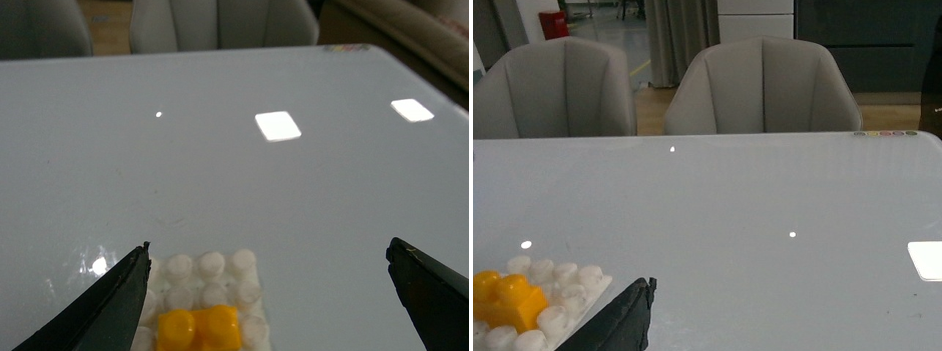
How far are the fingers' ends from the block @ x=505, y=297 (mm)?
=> 359 mm
